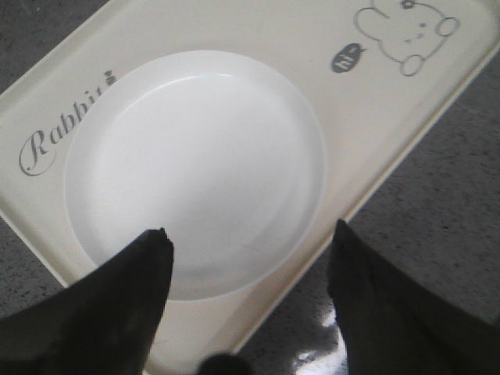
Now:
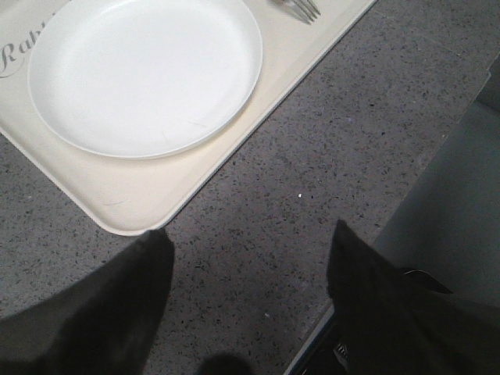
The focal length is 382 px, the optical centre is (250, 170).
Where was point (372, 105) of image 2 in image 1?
[446, 227]
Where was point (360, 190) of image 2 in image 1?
hidden
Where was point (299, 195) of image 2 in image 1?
hidden
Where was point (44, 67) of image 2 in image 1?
[81, 171]
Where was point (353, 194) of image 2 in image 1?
hidden
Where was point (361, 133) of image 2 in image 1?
[433, 264]
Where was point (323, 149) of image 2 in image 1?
hidden
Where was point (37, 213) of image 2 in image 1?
hidden
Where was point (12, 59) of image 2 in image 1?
[42, 152]
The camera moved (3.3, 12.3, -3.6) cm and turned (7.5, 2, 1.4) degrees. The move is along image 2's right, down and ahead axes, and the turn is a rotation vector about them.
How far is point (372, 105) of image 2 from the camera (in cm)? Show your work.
In image 1: (446, 227)
Lens distortion: small
Without the rotation = (446, 227) rotated by (-7.5, -2, -1.4) degrees = (437, 273)
Disparity in y = 273 − 105 = 168 px
Pixels from centre = 273 − 170 = 103 px
Depth = (focal length × move down − pixels from centre × move ahead) / disparity = (382 × 12.3 − 103 × (-3.6)) / 168 = (4698.6 − (-370.8)) / 168 = 5069.4 / 168 = 30.2 cm
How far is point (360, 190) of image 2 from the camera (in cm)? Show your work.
In image 1: hidden, so can't triangulate
Estimated depth ≈ 27.3 cm
